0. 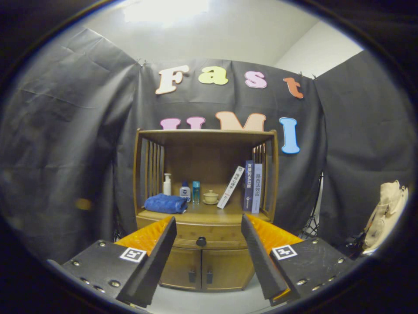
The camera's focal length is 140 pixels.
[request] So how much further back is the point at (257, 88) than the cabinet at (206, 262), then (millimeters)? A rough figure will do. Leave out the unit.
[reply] 490
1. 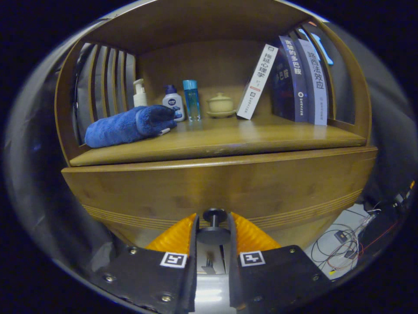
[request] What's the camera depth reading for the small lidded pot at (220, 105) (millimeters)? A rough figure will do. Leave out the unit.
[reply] 350
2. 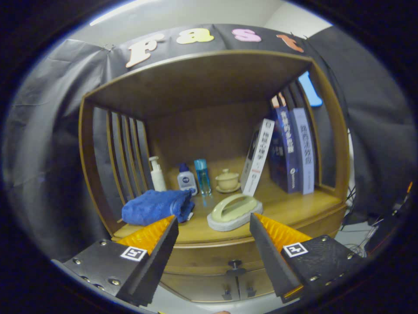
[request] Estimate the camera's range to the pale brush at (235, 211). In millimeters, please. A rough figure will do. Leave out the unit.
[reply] 261
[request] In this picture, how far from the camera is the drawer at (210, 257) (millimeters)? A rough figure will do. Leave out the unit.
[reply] 192
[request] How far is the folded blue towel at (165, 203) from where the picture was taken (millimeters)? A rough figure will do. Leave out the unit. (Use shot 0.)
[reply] 545
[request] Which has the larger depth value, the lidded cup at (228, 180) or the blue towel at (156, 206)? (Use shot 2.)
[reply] lidded cup
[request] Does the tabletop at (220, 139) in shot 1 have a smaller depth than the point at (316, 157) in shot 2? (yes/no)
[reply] Yes
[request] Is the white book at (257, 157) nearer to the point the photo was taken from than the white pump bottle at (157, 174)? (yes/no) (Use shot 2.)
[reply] Yes
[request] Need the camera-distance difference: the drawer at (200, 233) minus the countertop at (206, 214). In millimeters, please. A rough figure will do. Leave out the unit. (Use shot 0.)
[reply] -117
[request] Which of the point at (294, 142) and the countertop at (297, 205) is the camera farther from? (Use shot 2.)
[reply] point at (294, 142)
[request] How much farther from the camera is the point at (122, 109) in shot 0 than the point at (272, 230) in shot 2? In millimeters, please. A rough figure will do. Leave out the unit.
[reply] 721
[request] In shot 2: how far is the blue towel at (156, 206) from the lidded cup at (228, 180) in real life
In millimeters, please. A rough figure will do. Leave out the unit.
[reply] 239
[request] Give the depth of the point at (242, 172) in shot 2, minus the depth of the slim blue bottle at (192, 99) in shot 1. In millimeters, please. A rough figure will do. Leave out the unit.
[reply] 145
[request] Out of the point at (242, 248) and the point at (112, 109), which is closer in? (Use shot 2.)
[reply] point at (242, 248)
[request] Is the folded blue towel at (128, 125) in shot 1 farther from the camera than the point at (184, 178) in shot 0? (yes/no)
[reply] No
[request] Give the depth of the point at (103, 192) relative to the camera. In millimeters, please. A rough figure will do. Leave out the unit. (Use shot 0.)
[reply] 718
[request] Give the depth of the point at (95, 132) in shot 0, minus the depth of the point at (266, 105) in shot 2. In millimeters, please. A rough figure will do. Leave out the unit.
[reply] 92
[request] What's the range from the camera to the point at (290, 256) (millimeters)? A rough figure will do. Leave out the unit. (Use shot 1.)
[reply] 53
